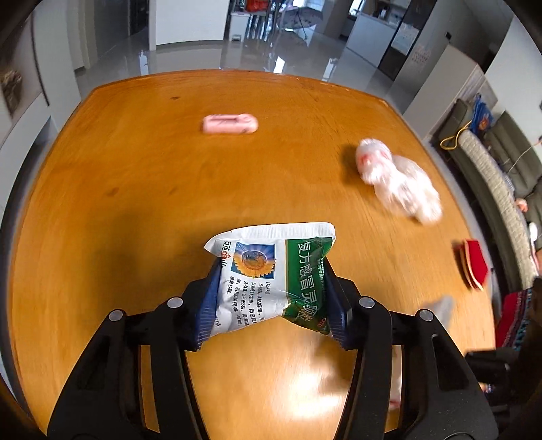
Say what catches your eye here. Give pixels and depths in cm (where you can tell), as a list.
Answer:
- sofa (495, 176)
- pink wrapper (230, 124): 23.6 cm
- round wooden table (136, 190): 18.1 cm

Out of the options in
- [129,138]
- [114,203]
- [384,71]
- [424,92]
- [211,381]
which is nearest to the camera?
[211,381]

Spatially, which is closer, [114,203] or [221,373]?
[221,373]

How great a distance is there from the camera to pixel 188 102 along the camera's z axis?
26.9cm

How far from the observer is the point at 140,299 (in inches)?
5.38

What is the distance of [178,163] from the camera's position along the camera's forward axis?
20.8 cm

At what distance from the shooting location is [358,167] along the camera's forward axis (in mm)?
251

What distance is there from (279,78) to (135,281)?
17.09 inches

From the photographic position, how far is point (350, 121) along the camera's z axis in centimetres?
33.9

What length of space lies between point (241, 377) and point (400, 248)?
0.220m

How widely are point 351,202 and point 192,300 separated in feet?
0.684

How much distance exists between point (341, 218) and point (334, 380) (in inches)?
6.50

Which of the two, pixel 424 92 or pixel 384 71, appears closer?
pixel 424 92

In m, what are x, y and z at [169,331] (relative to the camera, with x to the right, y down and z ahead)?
(-0.035, 0.038, 0.058)

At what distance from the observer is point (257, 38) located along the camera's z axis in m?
2.099

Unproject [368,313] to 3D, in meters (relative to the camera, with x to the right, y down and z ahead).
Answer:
(0.037, 0.036, 0.068)

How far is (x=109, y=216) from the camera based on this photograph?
0.529 ft

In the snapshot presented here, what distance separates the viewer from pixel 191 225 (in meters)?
0.179
